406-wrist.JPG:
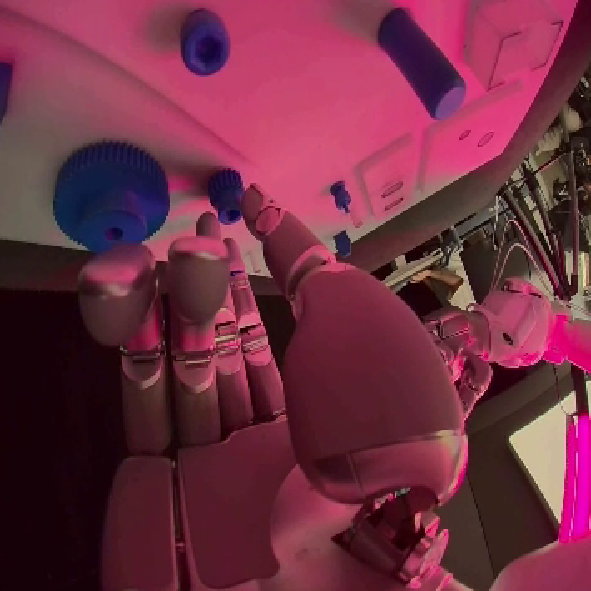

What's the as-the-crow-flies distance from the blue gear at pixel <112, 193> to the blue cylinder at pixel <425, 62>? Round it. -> approximately 13 centimetres
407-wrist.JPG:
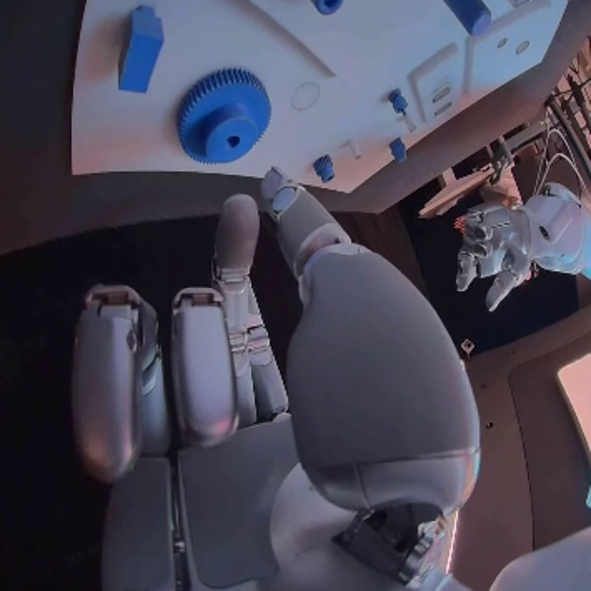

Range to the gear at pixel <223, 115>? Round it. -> approximately 11 centimetres
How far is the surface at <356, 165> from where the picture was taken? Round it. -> approximately 29 centimetres
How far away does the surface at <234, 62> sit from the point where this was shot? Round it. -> approximately 9 centimetres
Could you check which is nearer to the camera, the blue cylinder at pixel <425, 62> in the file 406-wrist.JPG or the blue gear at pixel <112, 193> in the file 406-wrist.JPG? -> the blue cylinder
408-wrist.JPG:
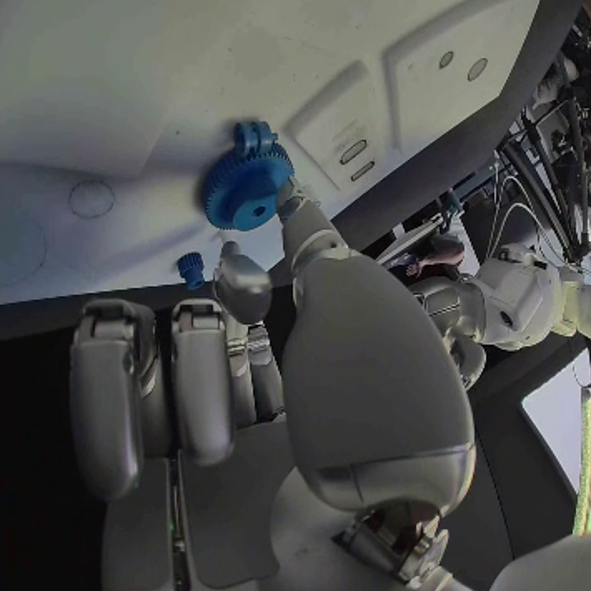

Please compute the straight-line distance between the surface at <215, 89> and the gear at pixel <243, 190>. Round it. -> approximately 5 centimetres
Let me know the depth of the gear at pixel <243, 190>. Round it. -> approximately 11 centimetres
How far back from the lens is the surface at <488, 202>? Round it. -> approximately 106 centimetres
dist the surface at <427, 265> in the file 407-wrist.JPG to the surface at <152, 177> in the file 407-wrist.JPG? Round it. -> approximately 310 centimetres
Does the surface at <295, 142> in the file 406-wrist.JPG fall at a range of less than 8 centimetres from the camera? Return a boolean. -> false
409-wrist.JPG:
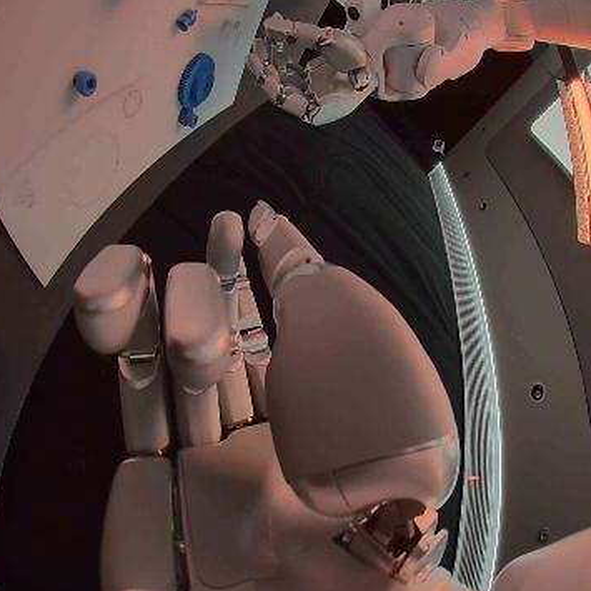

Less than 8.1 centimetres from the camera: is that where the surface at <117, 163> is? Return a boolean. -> false
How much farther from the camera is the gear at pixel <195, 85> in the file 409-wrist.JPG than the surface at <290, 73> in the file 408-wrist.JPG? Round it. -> 12 centimetres
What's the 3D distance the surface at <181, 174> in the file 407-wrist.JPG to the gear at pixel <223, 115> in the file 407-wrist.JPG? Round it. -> approximately 7 centimetres
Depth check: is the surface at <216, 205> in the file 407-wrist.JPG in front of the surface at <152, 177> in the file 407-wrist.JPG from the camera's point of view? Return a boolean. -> false
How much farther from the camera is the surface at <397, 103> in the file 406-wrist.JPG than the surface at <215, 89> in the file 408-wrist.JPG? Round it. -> 4 centimetres
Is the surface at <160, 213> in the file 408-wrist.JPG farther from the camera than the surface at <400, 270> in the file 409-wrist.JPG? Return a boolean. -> false
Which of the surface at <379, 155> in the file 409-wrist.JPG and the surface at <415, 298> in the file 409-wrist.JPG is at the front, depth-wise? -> the surface at <415, 298> in the file 409-wrist.JPG
